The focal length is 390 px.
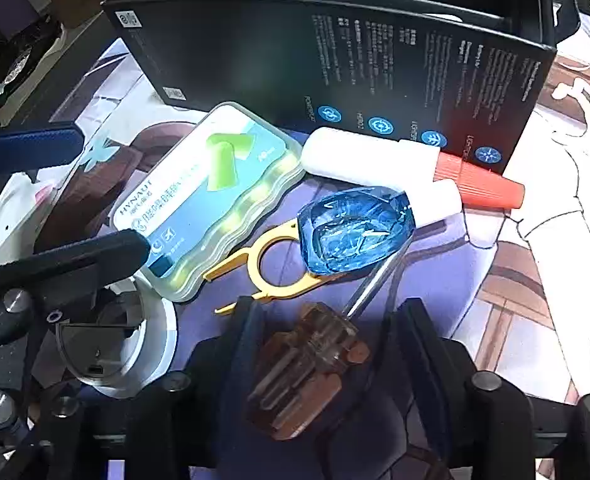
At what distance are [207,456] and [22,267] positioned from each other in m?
0.065

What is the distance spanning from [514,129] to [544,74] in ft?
0.091

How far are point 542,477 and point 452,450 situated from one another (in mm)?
80

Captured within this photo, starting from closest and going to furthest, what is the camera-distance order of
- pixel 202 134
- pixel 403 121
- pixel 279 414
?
pixel 279 414 → pixel 403 121 → pixel 202 134

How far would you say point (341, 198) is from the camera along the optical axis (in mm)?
134

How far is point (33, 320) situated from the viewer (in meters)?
0.078

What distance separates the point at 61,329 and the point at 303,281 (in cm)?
10.4

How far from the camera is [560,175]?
5.31 inches

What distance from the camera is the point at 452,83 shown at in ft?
0.342

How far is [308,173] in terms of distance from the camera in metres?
0.159

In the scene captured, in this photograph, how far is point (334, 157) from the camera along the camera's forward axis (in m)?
0.141

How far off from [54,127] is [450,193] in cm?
14.6

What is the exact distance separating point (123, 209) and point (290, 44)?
95mm

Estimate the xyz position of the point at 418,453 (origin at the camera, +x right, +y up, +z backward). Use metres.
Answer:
(0.040, -0.074, -0.112)

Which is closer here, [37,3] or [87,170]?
[87,170]

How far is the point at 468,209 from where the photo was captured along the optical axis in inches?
5.47

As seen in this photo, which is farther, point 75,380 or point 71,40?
point 71,40

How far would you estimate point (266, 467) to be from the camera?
0.120 metres

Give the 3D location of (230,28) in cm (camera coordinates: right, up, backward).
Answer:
(-2.4, 7.4, -12.1)

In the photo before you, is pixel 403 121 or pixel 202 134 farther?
pixel 202 134

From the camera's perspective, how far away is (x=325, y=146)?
0.467ft

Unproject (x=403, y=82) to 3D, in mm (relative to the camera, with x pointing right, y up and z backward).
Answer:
(35, 51, -114)

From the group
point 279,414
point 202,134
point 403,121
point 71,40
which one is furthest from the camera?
point 71,40
